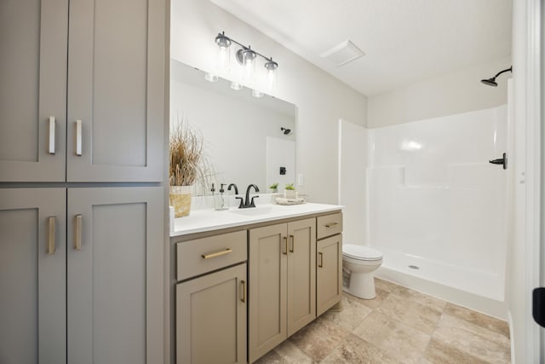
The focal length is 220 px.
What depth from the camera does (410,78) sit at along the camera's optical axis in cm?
261

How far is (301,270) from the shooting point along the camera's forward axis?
4.93ft

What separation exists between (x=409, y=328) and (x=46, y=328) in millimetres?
2167

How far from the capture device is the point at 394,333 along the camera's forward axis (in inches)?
64.1

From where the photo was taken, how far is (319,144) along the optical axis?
2.39 meters

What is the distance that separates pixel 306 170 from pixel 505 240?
79.6 inches

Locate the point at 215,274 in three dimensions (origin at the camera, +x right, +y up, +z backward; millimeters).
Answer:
(-283, -453, -1060)

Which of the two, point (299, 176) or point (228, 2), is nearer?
point (228, 2)

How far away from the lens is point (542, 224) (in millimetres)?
451

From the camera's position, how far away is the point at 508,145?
68.9 inches

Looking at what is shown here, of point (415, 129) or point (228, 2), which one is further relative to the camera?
point (415, 129)

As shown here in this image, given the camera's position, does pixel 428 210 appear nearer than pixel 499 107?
No

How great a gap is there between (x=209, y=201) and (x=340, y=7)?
1.72 meters

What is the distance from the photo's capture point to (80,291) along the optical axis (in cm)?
74

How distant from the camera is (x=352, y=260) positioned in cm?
206

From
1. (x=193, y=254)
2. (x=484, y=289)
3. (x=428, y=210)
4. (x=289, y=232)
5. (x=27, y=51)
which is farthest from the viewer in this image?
(x=428, y=210)

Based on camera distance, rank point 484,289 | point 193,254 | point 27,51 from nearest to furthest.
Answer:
point 27,51
point 193,254
point 484,289

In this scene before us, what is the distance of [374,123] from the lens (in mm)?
3125

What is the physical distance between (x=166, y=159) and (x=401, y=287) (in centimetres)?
267

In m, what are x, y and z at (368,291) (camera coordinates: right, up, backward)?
(0.94, -1.07, -2.11)

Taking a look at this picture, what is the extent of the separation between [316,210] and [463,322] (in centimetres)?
156

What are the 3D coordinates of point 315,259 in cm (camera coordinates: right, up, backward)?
(32, -58, -160)

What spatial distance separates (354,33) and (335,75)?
72 centimetres
